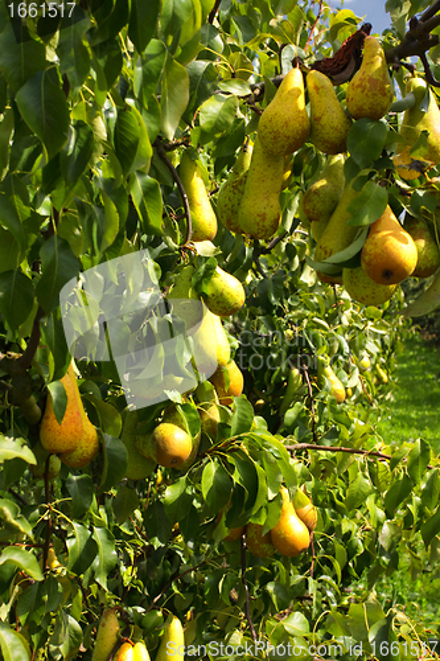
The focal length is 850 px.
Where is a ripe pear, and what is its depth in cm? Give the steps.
Location: (262, 194)
Endpoints: (258, 136), (258, 238)
Apparent size = 238 − 136 = 102 px
Actual size ≈ 12.7 cm
Depth = focal length × actual size / apparent size = 850 × 12.7 / 102 = 105.8 cm
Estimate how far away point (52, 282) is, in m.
0.776
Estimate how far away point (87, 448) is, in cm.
101.9
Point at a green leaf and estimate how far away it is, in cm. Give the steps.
Location: (45, 110)
Endpoints: (37, 73), (54, 154)
Apparent size = √((54 − 37)² + (154 − 73)²) = 83 px
Actual size ≈ 7.0 cm
Depth = focal length × actual size / apparent size = 850 × 7.0 / 83 = 71.7 cm
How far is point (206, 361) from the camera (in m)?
1.089
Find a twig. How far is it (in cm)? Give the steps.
Location: (246, 590)
Endpoints: (243, 532), (254, 641)
Apparent size = √((254 − 243)² + (641 − 532)²) = 110 px
Actual size ≈ 15.0 cm
Depth = focal length × actual size / apparent size = 850 × 15.0 / 110 = 115.9 cm
